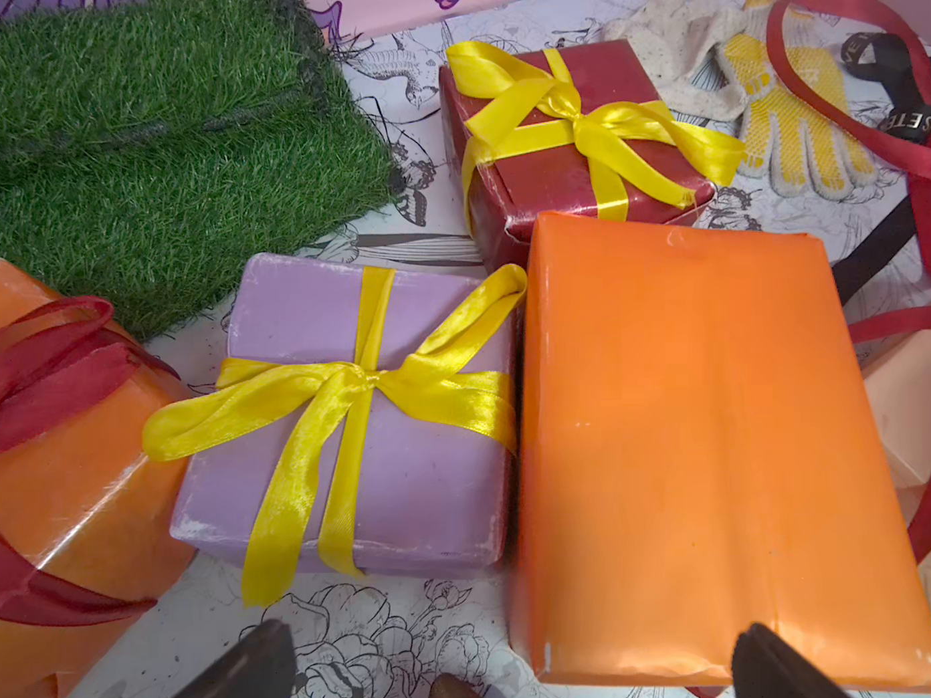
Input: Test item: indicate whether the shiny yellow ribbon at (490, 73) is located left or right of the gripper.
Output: left
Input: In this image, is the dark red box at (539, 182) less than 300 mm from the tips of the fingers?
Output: yes
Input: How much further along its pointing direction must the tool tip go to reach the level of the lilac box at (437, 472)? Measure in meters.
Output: 0.093 m
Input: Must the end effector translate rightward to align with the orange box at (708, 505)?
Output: yes
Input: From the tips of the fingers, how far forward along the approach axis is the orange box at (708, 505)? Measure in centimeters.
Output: 6.4 cm
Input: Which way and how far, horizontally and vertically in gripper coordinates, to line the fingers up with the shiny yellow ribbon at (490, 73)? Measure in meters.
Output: 0.014 m left / 0.124 m up
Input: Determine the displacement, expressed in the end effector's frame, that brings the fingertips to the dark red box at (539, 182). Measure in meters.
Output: 0.013 m right / 0.072 m up / 0.218 m forward
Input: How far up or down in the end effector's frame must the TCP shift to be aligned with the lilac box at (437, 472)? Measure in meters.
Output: 0.026 m down
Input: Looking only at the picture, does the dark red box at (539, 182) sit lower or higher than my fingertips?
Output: higher
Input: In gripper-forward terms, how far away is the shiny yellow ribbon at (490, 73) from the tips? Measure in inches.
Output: 9.6 in
